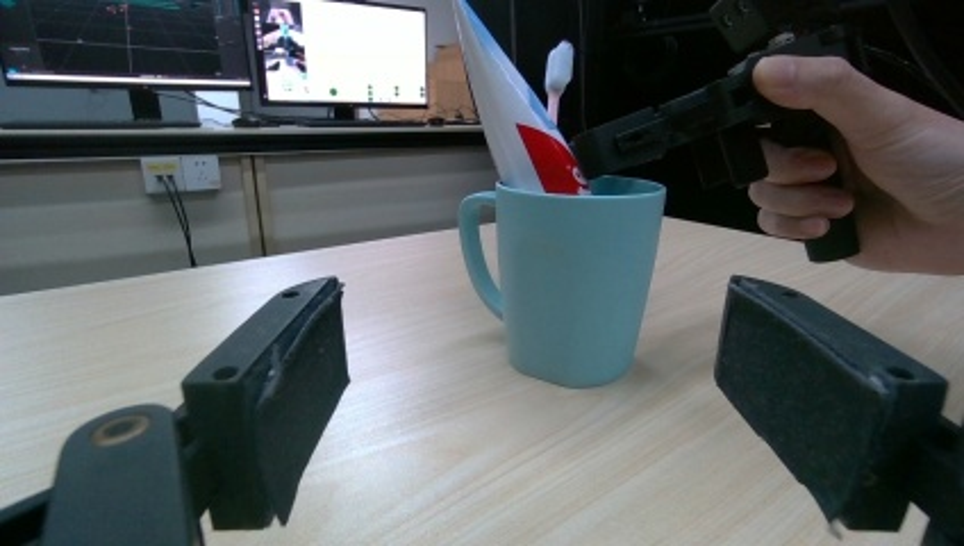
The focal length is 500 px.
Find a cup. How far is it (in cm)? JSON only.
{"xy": [576, 242], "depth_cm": 22.8}
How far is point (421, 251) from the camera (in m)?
0.50
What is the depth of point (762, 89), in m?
0.21
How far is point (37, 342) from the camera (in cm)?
30.0
